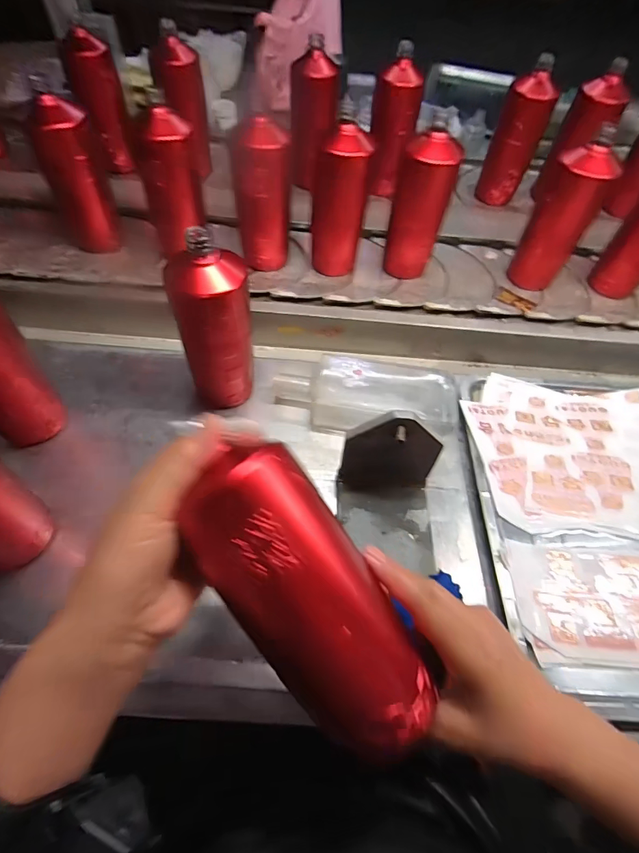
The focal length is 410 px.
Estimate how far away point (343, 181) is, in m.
0.548
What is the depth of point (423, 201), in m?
0.548
